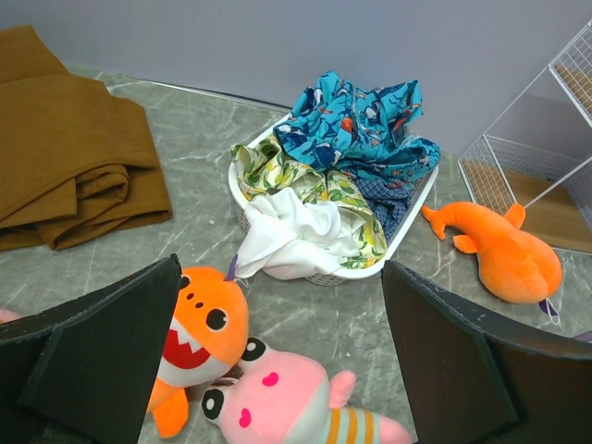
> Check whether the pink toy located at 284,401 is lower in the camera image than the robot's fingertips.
yes
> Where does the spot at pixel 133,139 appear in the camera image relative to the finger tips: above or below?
above
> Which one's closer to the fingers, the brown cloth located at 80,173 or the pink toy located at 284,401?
pink toy
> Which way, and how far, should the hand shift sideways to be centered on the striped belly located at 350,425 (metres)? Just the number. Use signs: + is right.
0.060
